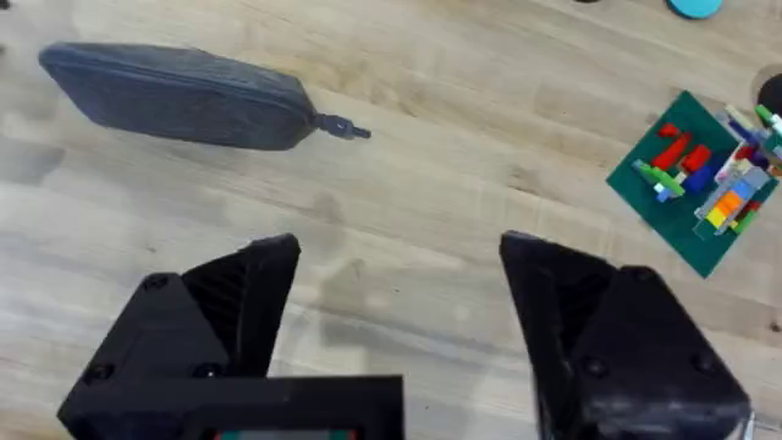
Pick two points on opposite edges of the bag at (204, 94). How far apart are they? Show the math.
True size ≈ 8.5 cm
Edges: (198, 140), (210, 54)
Size in the image = sqrt((210 - 198)^2 + (140 - 54)^2) = 87 px
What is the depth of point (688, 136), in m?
0.528
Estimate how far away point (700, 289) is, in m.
0.514
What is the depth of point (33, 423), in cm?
40.4
